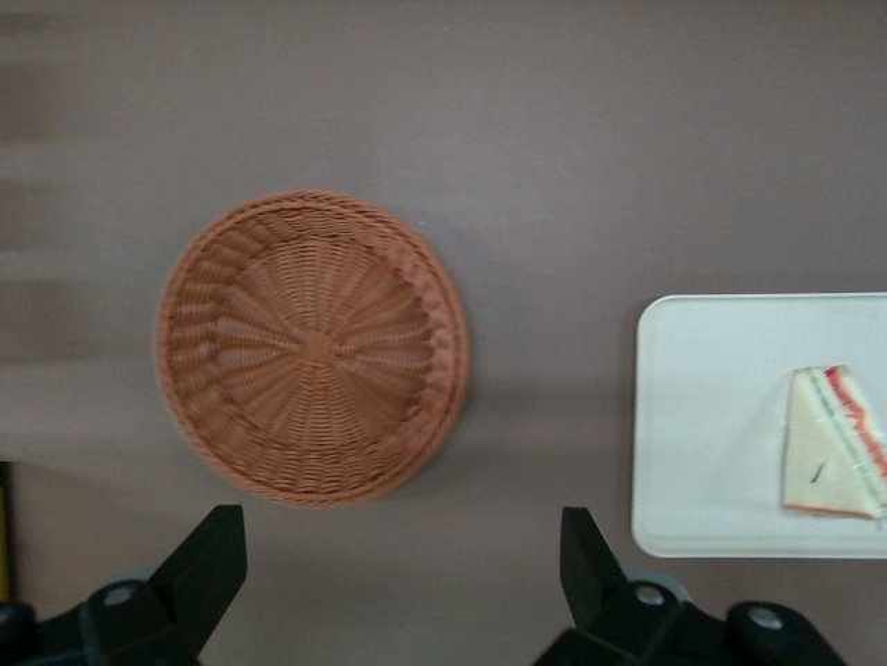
Confirm or deny: the round reddish-brown basket is wider than 600 millimetres. -> no
how far away is the round reddish-brown basket from the camera in this shot -> About 527 millimetres from the camera.
